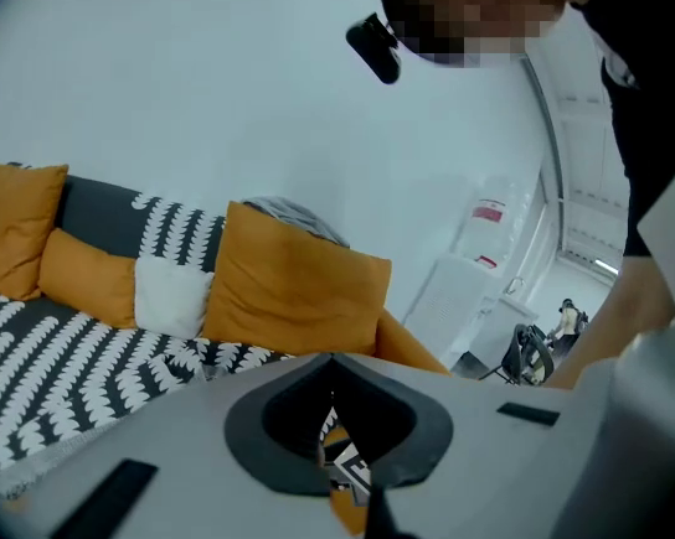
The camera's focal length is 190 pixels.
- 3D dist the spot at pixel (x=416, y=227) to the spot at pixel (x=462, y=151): 467 millimetres.
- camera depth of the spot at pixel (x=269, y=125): 420 millimetres.
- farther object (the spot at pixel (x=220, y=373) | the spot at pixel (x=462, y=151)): The spot at pixel (x=462, y=151).
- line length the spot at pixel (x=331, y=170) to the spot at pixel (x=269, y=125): 223 millimetres.
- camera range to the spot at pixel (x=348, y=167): 549 millimetres.
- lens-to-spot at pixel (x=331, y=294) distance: 469 millimetres.
